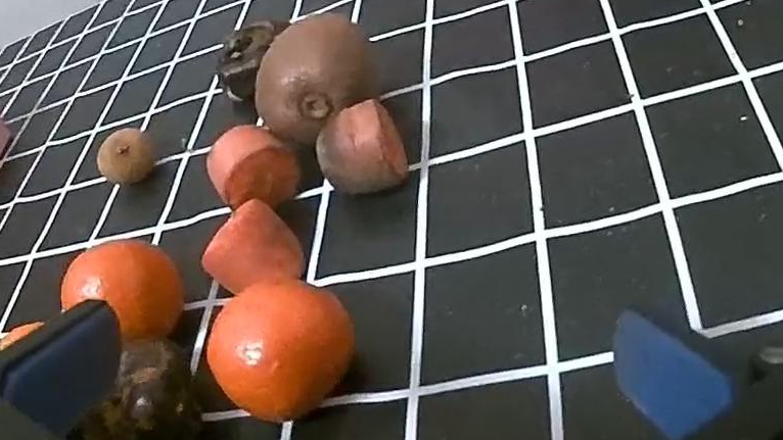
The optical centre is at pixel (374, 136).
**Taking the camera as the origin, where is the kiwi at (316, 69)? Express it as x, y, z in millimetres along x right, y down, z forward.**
(-20, -22, 275)

